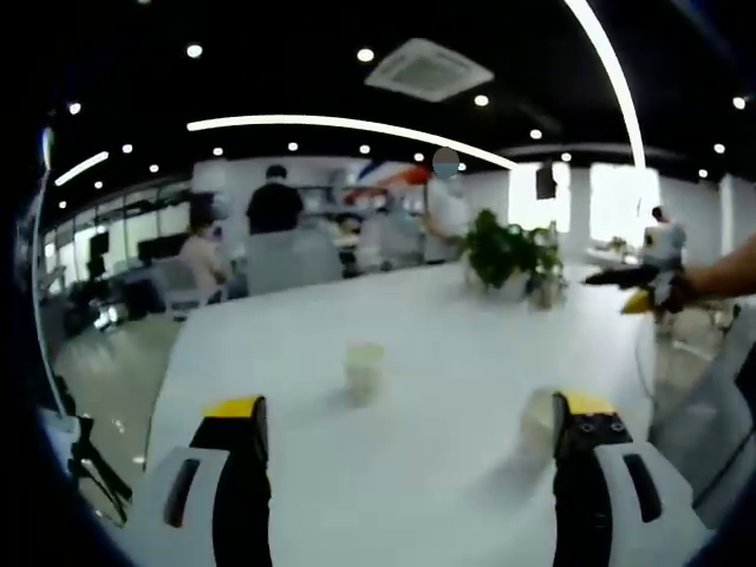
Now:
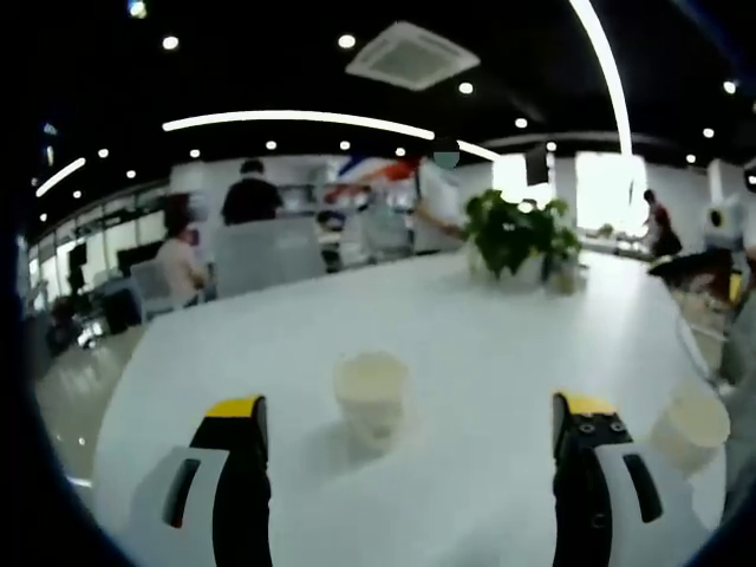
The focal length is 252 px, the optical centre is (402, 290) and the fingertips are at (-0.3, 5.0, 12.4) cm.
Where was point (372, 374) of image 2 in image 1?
[367, 357]
